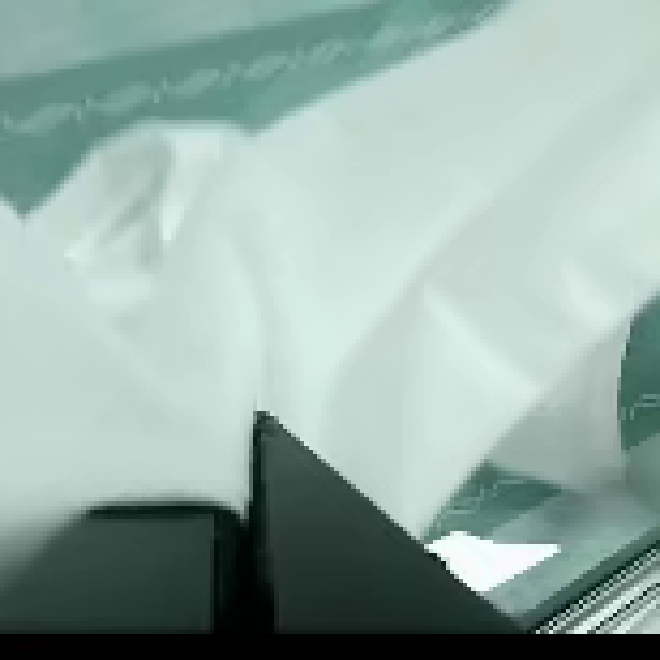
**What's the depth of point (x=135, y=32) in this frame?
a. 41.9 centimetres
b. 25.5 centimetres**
a.

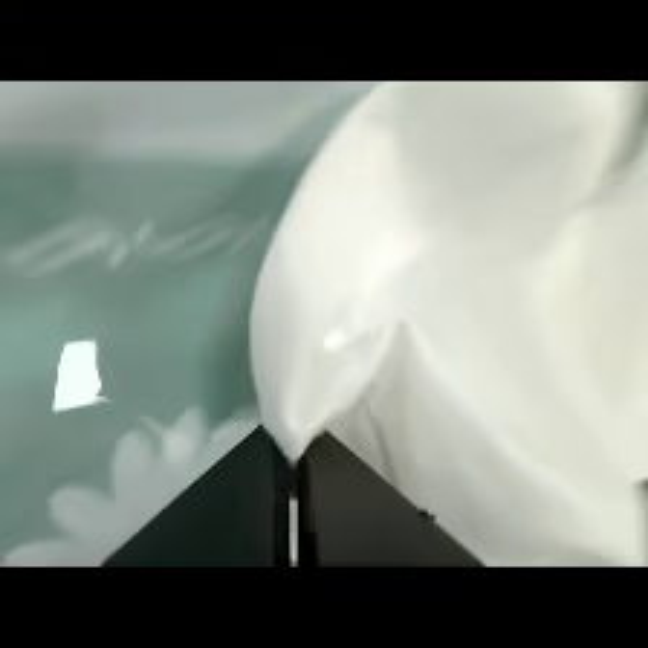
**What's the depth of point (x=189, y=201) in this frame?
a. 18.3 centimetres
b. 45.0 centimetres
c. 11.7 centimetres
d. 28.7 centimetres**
a.

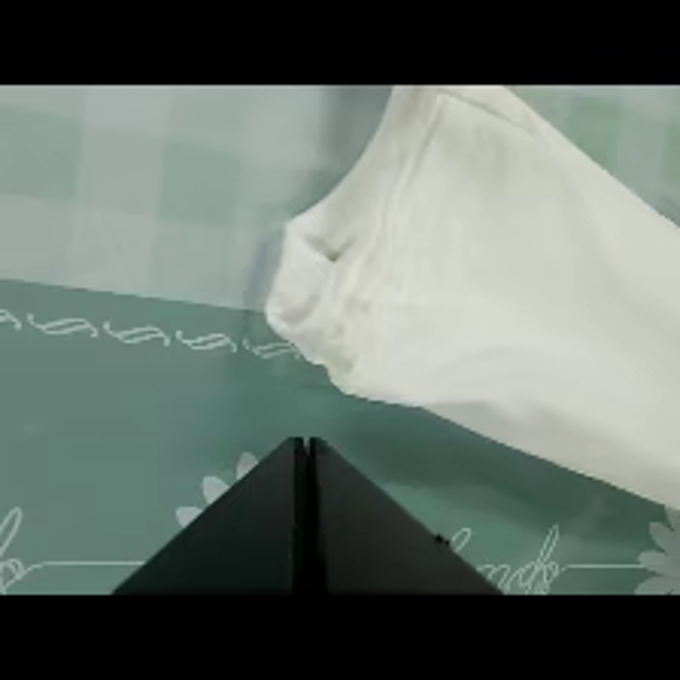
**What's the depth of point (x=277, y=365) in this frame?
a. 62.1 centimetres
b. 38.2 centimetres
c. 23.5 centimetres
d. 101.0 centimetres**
b.

